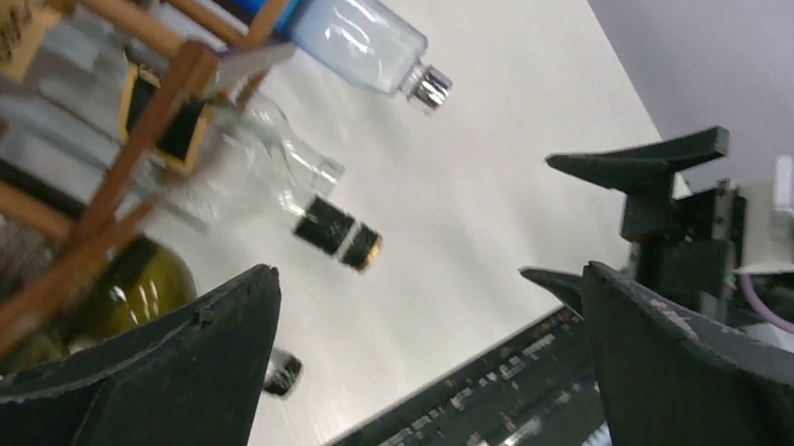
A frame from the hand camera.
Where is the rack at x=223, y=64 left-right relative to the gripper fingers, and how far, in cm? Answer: Should be 9.2 centimetres to the left.
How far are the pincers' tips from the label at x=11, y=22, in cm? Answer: Something like 24.4 centimetres.
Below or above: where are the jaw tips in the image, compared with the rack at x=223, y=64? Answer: In the image, the jaw tips are below the rack at x=223, y=64.
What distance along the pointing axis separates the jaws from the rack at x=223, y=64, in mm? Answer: I'd say 116 millimetres.
